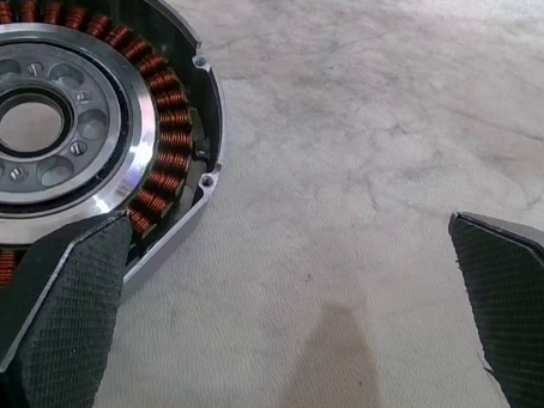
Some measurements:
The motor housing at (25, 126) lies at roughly 120 mm from the camera.
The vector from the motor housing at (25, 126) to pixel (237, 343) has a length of 79 mm.
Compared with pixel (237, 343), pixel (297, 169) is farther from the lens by 36 mm.
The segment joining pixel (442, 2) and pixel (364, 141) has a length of 115 mm.
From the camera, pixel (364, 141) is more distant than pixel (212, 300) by 43 mm.
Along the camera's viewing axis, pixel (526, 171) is 167 mm out.
